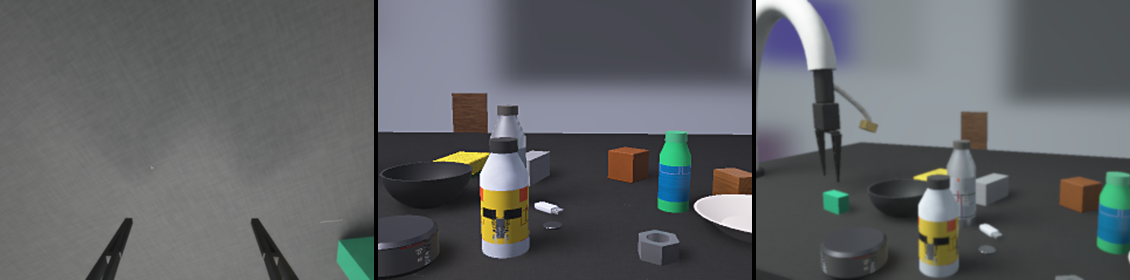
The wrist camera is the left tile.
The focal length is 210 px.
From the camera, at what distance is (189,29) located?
12.2 cm

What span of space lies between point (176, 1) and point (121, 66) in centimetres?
4.8

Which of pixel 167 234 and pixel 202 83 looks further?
pixel 167 234

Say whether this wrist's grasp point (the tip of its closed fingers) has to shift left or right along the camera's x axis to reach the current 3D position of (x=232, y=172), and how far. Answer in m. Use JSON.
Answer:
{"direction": "right", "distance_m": 0.030}

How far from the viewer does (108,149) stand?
5.95 inches

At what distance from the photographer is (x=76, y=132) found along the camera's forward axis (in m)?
0.147

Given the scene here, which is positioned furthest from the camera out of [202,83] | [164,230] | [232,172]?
[164,230]

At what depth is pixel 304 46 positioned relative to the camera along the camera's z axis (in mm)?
123

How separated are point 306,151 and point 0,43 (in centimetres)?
20.7

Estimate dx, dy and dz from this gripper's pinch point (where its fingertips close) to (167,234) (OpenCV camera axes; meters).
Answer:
(-0.019, 0.028, 0.041)

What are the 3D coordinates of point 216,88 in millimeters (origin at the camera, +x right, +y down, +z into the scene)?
(19, -32, 133)

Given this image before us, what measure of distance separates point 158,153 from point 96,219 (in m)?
0.082

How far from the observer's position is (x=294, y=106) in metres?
0.136

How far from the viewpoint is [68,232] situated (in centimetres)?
18.1

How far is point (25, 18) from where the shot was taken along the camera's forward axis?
12.2 centimetres

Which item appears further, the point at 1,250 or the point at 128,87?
the point at 1,250

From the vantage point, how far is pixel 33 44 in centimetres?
12.7

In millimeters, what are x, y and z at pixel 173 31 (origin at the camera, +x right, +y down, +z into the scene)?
(-8, -62, 122)

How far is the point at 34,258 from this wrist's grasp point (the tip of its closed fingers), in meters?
0.163

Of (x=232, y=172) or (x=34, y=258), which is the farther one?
(x=34, y=258)

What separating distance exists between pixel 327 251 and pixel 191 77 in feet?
0.601

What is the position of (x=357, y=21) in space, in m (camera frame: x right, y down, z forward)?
(0.095, -0.066, 0.117)

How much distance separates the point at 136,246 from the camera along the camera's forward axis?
184 mm

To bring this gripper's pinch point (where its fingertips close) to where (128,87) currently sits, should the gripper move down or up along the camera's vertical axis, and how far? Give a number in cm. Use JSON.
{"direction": "up", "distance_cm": 8.5}

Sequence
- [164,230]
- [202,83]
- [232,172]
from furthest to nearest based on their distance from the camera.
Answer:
[164,230] → [232,172] → [202,83]

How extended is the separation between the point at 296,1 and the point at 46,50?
14.6cm

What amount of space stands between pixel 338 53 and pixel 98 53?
14.1cm
